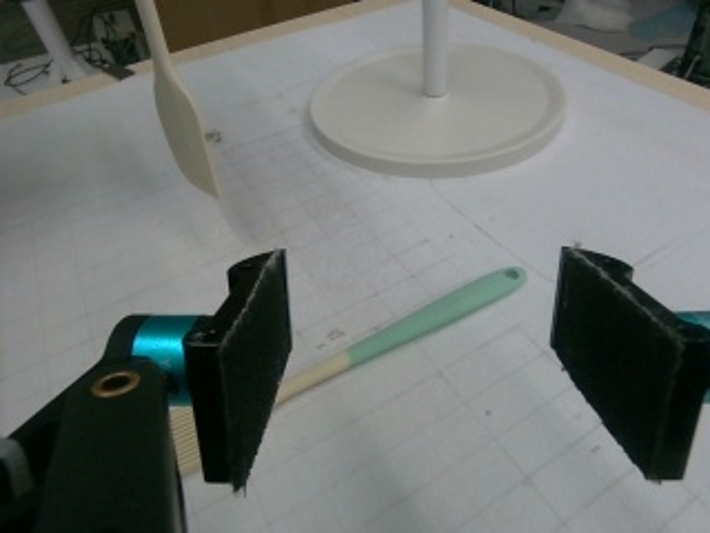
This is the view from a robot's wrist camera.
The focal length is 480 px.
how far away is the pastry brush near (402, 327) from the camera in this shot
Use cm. 23.9 centimeters.
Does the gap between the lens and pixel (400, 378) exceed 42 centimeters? no
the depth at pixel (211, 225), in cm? About 32.1 centimeters.
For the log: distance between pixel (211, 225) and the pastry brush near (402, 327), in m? Estimated: 0.154 meters.
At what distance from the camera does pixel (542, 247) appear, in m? Roughly 0.274 meters.
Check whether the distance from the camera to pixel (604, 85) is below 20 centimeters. no
